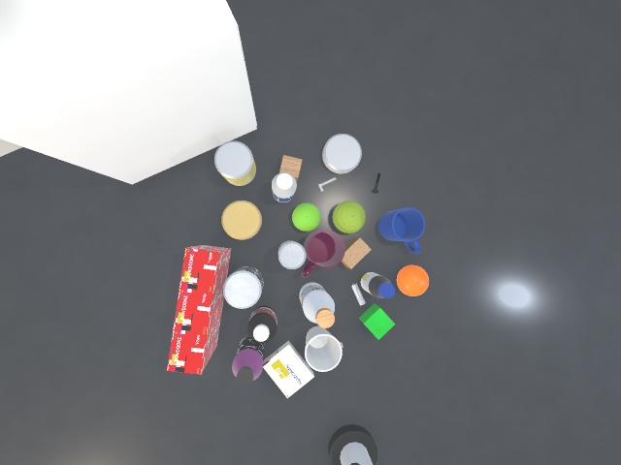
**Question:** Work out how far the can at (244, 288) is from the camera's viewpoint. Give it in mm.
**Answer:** 696 mm

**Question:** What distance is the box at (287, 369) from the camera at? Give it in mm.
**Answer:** 783 mm

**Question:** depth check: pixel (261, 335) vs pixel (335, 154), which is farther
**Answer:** pixel (335, 154)

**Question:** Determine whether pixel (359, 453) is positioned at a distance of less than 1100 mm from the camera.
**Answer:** yes

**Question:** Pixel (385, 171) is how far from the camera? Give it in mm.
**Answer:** 835 mm

